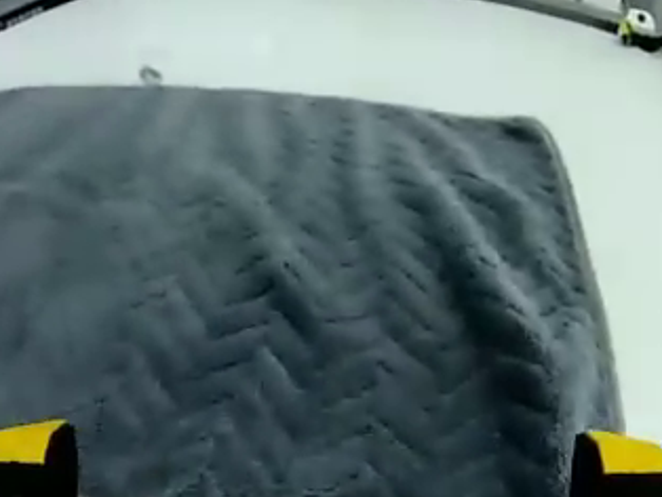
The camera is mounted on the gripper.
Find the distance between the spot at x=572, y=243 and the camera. about 22.2cm
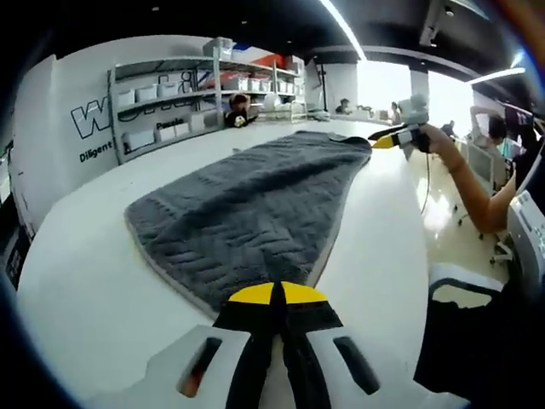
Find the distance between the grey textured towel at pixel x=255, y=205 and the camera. about 22.1cm
